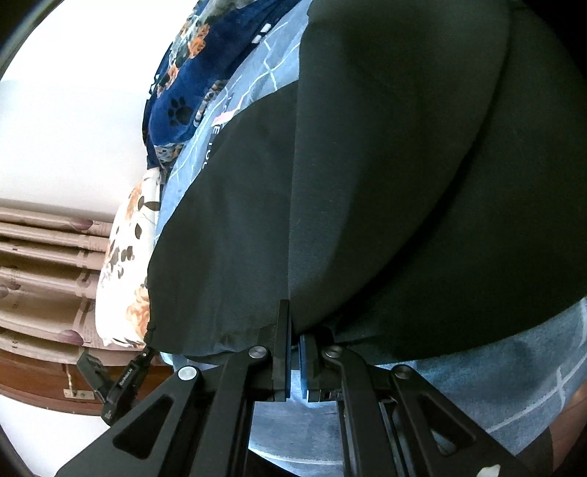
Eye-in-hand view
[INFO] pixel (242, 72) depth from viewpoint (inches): 11.0
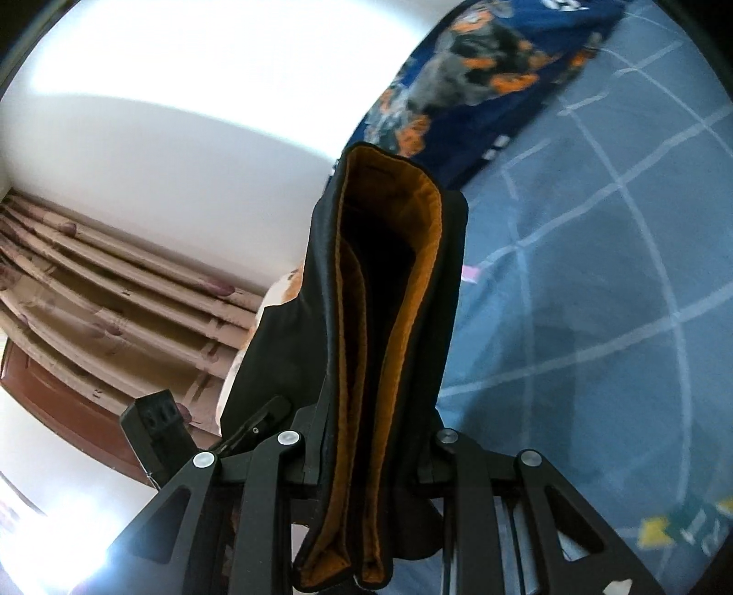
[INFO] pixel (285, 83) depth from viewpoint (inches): 17.0
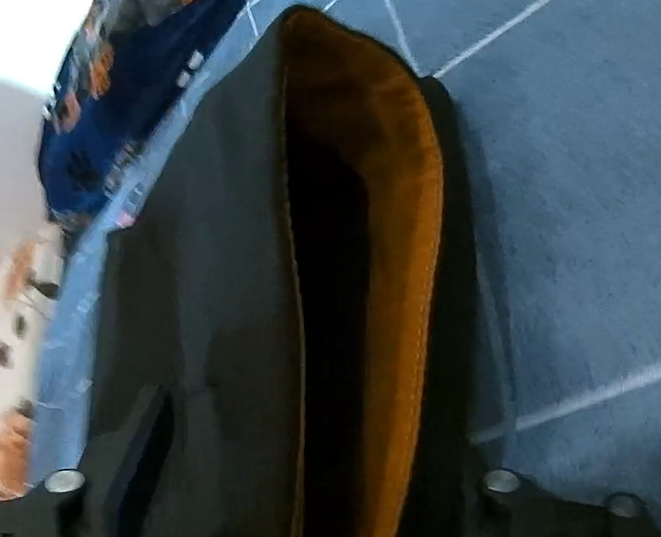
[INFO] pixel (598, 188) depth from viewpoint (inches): 3.9
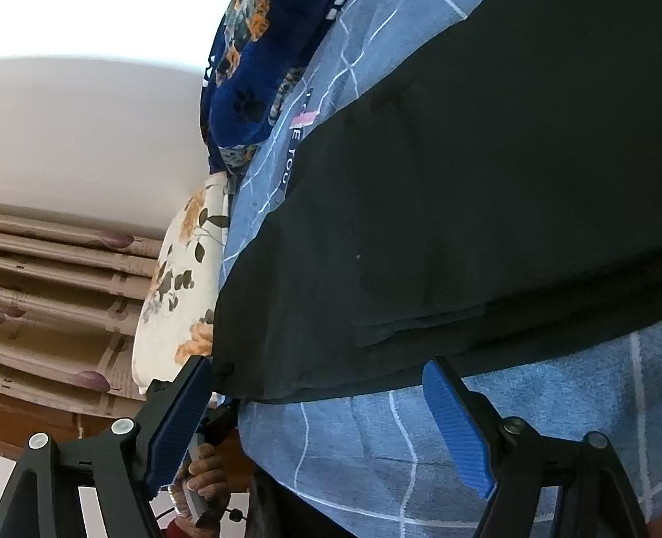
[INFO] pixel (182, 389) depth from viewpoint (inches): 3.3
